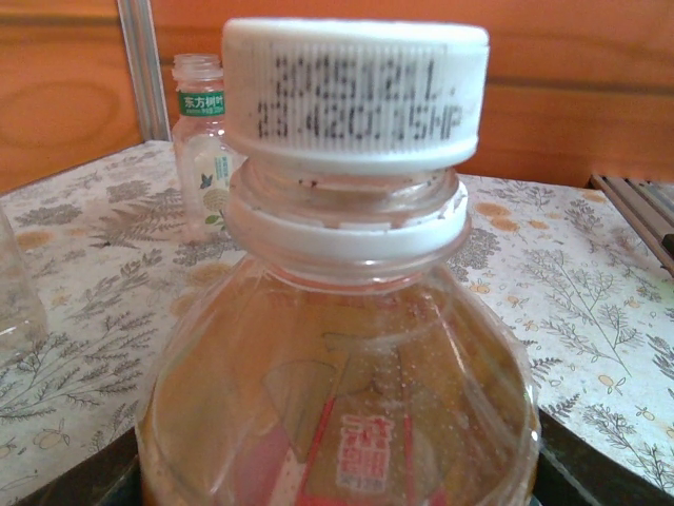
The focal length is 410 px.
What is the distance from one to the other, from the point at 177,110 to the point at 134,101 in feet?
0.241

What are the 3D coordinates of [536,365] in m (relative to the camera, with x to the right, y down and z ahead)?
(0.128, 0.073, 0.262)

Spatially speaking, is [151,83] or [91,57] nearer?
[91,57]

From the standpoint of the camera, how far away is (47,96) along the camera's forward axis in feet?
1.832

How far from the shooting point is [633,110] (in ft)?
1.808

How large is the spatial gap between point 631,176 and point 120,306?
673mm

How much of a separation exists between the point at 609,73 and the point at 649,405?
477mm

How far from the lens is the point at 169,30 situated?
66.3cm

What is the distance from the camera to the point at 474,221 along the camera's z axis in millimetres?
452

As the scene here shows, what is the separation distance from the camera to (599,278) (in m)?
0.356

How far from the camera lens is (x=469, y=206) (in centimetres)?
49.1

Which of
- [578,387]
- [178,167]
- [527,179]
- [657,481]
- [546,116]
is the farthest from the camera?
[527,179]

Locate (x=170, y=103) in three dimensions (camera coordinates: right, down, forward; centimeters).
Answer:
(-29.5, -26.1, 72.0)

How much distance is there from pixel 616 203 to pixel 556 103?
16.3cm

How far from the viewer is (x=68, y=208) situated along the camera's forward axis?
17.76 inches

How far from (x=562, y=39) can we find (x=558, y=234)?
0.283 metres

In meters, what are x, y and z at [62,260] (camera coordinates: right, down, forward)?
(-0.239, 0.008, 0.354)

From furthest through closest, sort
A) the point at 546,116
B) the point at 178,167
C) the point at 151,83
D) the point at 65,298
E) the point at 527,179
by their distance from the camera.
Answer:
the point at 151,83 → the point at 527,179 → the point at 546,116 → the point at 178,167 → the point at 65,298

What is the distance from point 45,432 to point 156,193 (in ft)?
1.108

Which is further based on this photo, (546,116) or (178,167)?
(546,116)

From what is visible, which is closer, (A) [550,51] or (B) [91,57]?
(A) [550,51]

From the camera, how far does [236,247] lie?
0.382m

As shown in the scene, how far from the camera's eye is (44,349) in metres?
0.260
